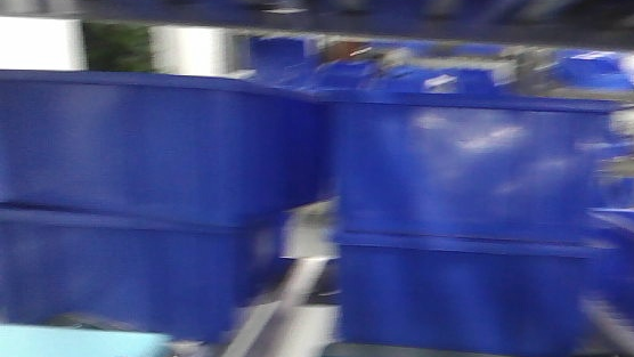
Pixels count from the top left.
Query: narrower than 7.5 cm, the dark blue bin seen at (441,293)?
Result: no
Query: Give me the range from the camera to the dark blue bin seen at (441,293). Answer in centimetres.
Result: 71.5 cm
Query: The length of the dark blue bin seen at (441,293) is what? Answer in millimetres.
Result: 298 mm
